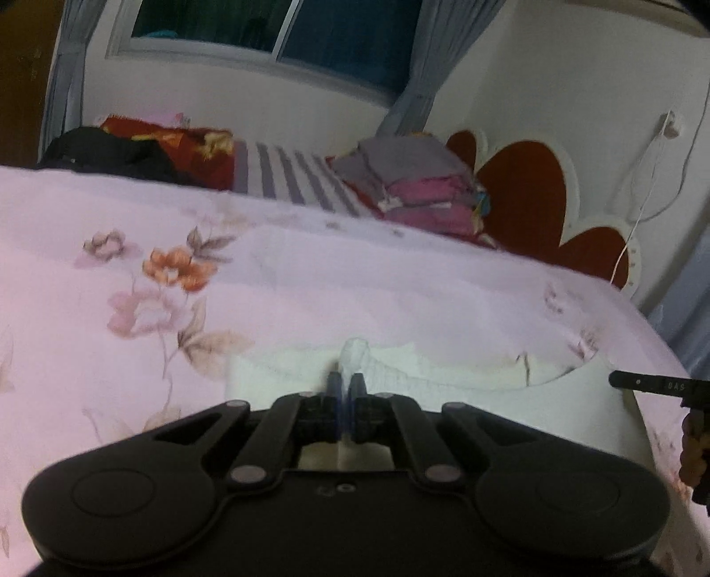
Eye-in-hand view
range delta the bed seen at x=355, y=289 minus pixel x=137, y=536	26.0 cm
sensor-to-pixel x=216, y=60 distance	119.5 cm
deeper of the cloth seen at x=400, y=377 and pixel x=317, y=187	pixel x=317, y=187
